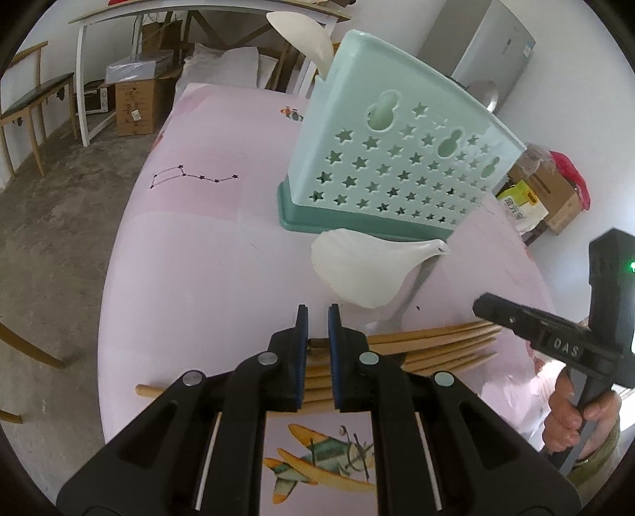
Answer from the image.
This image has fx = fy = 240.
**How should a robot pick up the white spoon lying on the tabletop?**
Close the jaws gently around its narrow handle and lift it slowly, keeping the wide bowl clear of its neighbours.

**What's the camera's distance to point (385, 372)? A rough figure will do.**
approx. 7 cm

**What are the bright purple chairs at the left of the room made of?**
The chair at the left isn't bright purple; it has a brown wooden-looking frame and a dark seat.

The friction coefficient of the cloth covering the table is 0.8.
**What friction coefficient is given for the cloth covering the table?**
The cloth's friction coefficient is given as 0.8.

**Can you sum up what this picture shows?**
A black gripper faces a table with a pale pink cloth holding a mint green perforated basket, white spoons and a bundle of wooden sticks or utensils, while a hand grips another black device at the right.

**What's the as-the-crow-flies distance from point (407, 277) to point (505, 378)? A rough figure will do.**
approx. 15 cm

